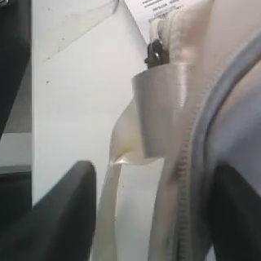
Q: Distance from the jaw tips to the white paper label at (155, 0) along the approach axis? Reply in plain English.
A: 8.4 inches or so.
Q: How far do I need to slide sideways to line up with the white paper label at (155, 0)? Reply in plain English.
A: 0.1 inches right or so.
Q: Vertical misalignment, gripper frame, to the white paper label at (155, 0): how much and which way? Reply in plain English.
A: 1.0 inches up relative to the gripper axis.
